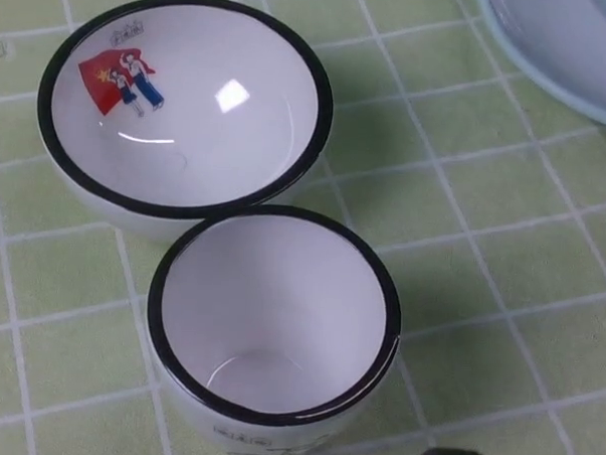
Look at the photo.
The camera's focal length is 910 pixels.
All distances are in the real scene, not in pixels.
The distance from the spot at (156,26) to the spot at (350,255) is 149 mm.
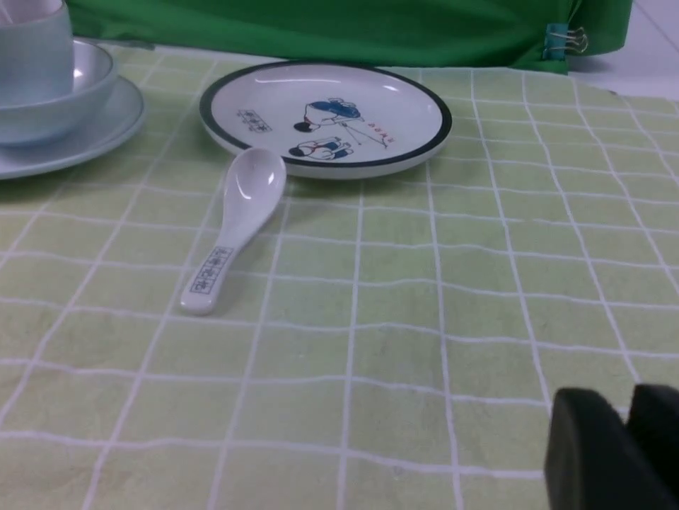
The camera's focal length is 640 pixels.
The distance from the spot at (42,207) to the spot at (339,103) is 244 mm.
